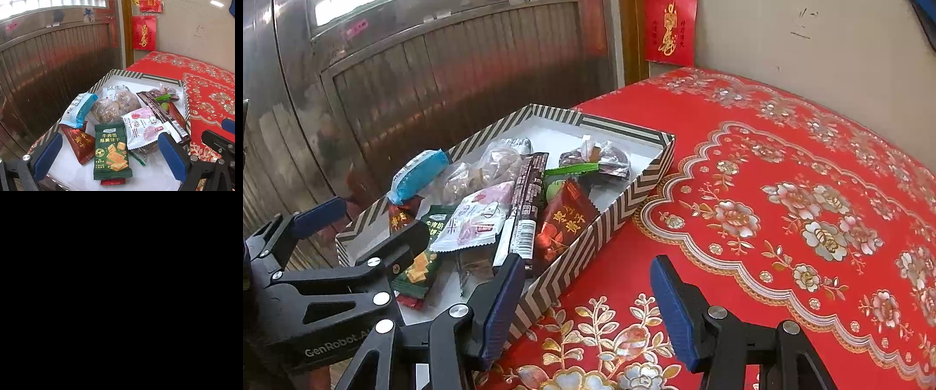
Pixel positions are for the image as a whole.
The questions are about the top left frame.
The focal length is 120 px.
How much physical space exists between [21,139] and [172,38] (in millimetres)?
969

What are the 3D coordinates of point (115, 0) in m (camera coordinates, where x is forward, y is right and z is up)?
(0.556, 0.000, 0.613)

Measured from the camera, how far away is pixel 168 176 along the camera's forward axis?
0.13m

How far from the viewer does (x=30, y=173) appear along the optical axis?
0.04 meters

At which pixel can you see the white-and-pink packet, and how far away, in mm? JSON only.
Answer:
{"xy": [141, 128], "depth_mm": 158}

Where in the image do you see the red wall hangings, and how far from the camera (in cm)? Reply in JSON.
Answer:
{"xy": [144, 32], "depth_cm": 69.4}

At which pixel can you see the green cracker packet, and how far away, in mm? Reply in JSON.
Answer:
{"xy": [111, 150], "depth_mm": 151}

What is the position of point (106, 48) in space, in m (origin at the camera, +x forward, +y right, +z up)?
(0.647, -0.061, 0.282)

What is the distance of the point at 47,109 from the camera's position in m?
0.41

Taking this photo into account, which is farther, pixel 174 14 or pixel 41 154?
pixel 174 14

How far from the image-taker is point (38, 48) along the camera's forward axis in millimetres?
311

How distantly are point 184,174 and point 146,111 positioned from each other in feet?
0.45

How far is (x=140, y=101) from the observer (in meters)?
0.27

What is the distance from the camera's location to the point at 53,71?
0.40 metres

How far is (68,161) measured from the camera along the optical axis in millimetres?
153

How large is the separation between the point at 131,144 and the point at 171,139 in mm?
70

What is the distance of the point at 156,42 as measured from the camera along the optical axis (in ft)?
2.29

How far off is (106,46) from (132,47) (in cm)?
24.5

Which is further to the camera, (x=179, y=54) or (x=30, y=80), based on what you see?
(x=179, y=54)

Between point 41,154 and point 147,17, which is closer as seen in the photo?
point 41,154
